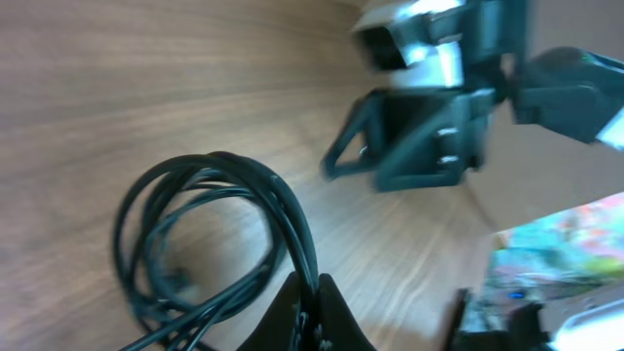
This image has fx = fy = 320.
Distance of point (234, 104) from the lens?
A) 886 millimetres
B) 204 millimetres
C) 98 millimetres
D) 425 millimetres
D)

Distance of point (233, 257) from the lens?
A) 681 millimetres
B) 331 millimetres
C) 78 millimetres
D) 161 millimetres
B)

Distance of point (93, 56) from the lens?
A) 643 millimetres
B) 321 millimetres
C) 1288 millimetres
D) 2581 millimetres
B)

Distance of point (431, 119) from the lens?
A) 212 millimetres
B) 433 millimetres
A)

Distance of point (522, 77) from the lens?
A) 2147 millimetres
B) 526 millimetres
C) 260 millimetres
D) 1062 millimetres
C)

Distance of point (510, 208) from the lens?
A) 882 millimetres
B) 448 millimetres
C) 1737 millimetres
A)

